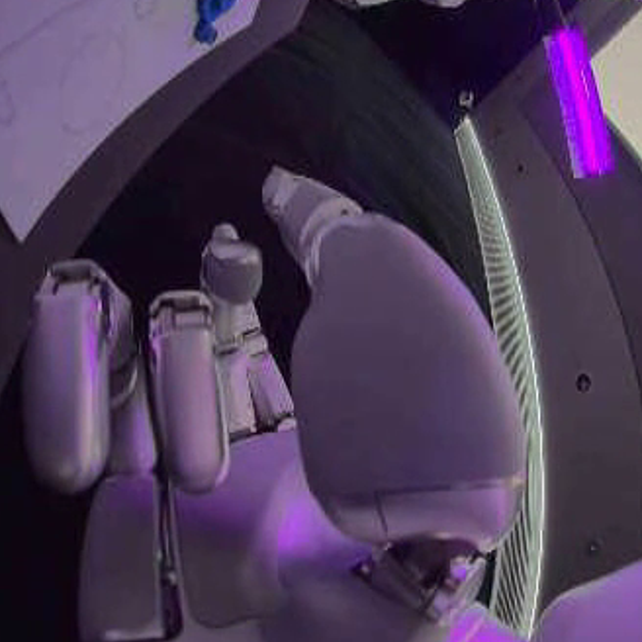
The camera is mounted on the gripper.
What's the camera depth reading for point <136, 44>?

12.0 cm.

Point <116, 106> to point <136, 44>, how far?

4.5 cm.

Say how much deeper point <188, 83> sits than point <134, 81>.

10.7 cm.

Camera-to-point <500, 61> range?

181.2 cm.

What depth would a depth sensor at the camera report for point <116, 106>?

14.2 cm.

From the camera, how far is point <218, 6>?

16.4 cm.

